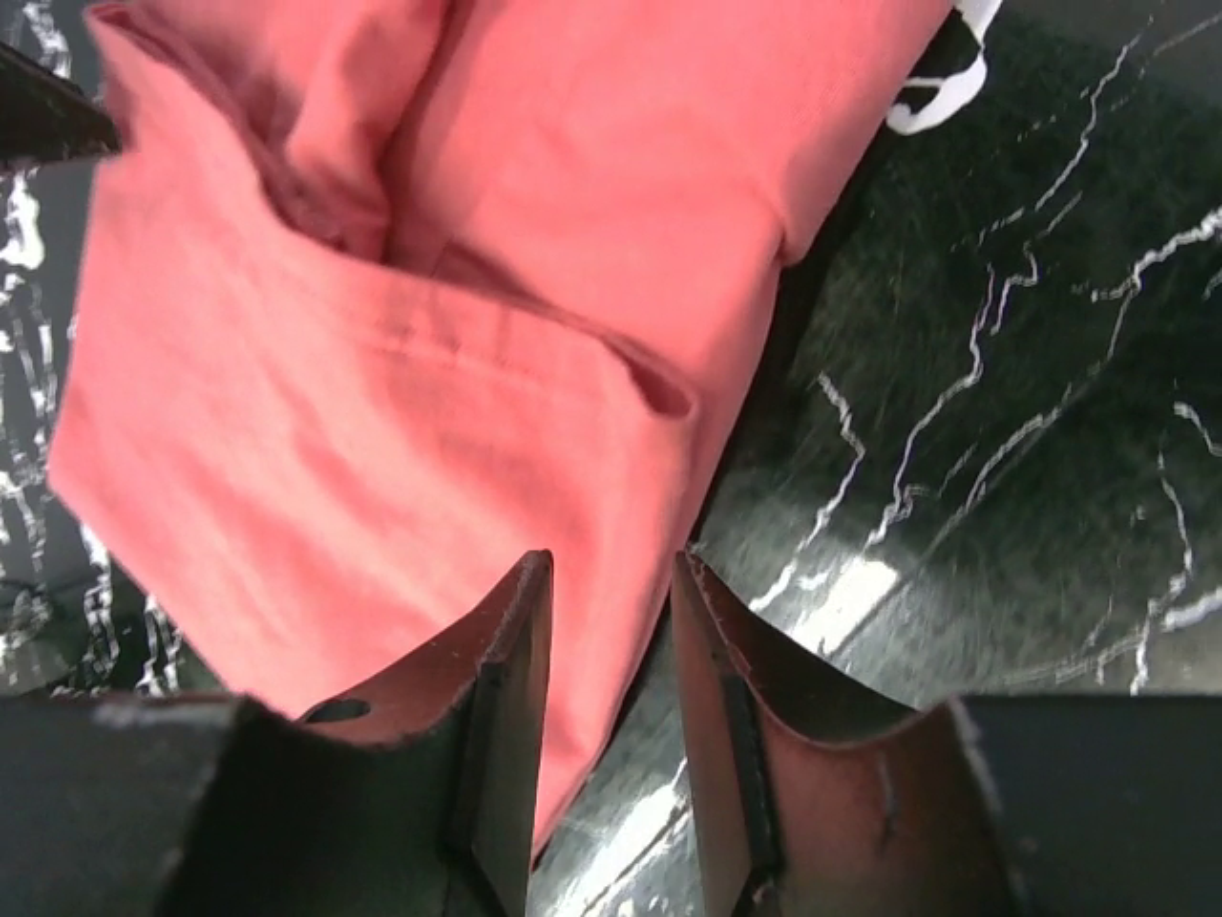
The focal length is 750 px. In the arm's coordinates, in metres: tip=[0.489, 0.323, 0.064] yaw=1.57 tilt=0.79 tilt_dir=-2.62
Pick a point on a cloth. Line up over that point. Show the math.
Cloth: pixel (382, 383)
Spot straight below the gripper: (671, 524)
Offset right in the picture: about -0.083 m
Offset up in the picture: about 0.031 m
Picture right, in the arm's axes = (cos(yaw), sin(yaw)) = (cos(1.57), sin(1.57)) = (0.001, 1.000)
Picture up, in the arm's axes = (-sin(yaw), cos(yaw)) = (-1.000, 0.001)
Move = offset right * picture right + offset up * picture up = -0.083 * (0.001, 1.000) + 0.031 * (-1.000, 0.001) = (-0.031, -0.083) m
New position = tip + move = (0.489, 0.323) + (-0.031, -0.083) = (0.458, 0.240) m
Length of the move = sqrt((-0.031)^2 + (-0.083)^2) = 0.089 m
Lined up to begin with (within 0.02 m)? 0.089 >= 0.02, so no
